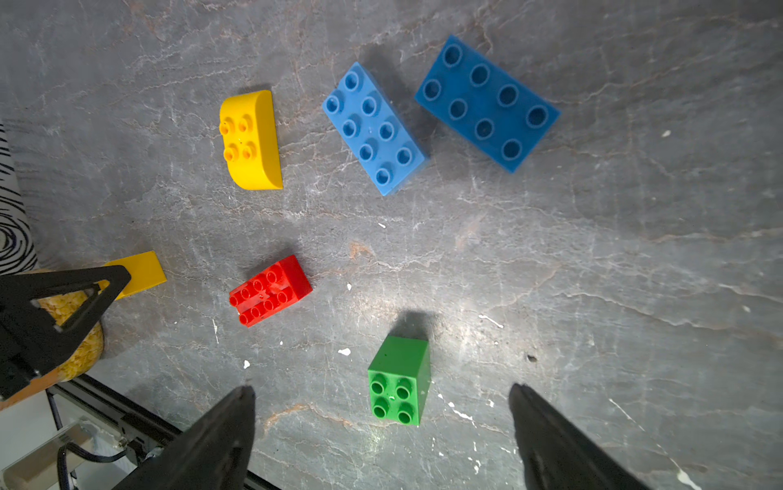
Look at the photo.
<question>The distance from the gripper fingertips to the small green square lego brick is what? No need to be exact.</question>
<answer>3 inches</answer>
